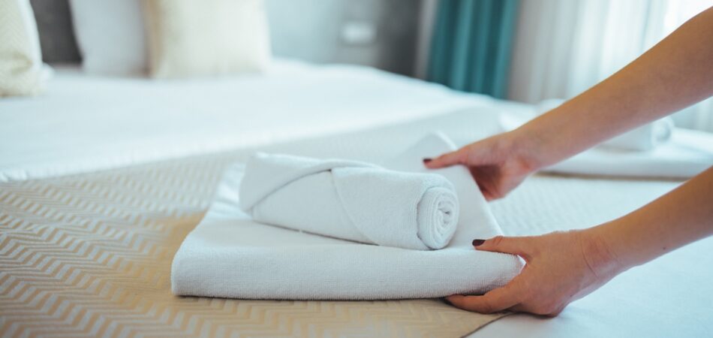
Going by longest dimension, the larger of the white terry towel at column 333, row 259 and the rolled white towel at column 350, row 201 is the white terry towel.
